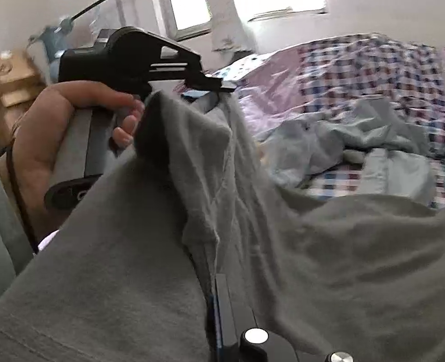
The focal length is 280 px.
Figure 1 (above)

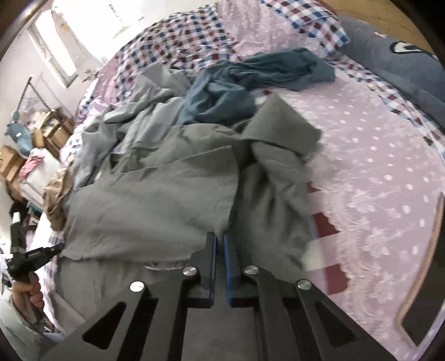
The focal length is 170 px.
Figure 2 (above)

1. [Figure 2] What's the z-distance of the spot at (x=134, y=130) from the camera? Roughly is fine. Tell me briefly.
Close to 15 inches.
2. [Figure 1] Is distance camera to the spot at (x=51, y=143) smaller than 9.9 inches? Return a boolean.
true
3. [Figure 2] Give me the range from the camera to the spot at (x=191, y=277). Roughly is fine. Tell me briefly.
3 inches, roughly.
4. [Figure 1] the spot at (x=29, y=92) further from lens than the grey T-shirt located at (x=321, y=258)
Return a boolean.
true
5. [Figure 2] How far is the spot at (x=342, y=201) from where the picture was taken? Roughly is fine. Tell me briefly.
5 inches or so.
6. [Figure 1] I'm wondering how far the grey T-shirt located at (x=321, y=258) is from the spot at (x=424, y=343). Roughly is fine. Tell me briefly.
Somewhere around 5 inches.
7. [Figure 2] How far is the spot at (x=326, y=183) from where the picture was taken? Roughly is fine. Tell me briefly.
Maybe 6 inches.
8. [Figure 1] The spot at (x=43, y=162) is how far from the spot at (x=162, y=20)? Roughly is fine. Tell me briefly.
Around 66 inches, point to point.
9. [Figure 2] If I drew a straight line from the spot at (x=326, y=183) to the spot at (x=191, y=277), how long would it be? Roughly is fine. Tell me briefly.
~6 inches
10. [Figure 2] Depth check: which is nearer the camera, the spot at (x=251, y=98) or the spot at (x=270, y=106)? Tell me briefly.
The spot at (x=270, y=106) is closer.
